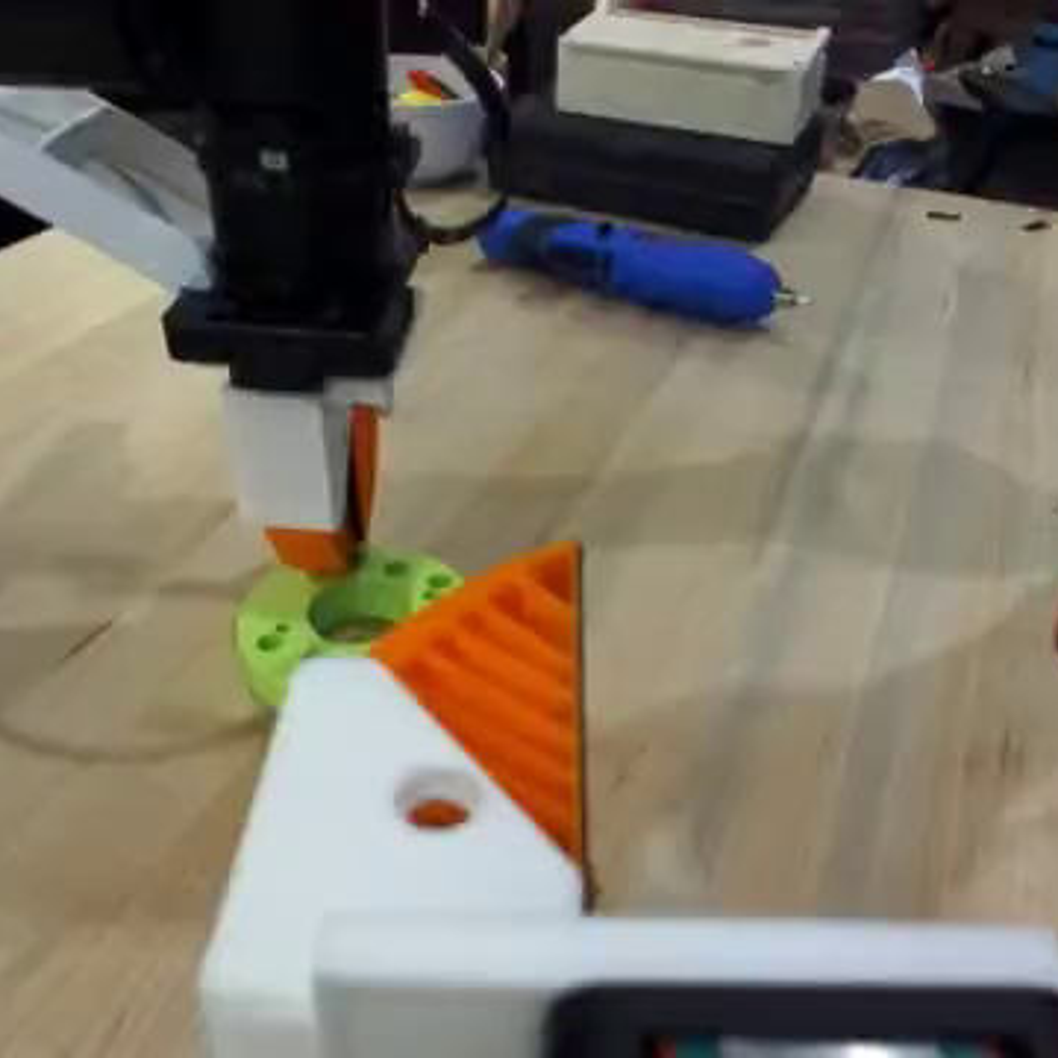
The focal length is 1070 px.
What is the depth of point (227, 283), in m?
0.325
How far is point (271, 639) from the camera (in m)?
0.391
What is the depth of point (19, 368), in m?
0.584
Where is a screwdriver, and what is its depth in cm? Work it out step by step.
Location: (627, 265)
Opposite edges: (627, 301), (645, 229)
Size in pixels = sqrt((645 - 627)^2 + (301 - 229)^2) = 74 px
Real size: about 4.5 cm
Distance from the camera = focal length * real size / size in pixels = 1070 * 4.5 / 74 = 65.1 cm
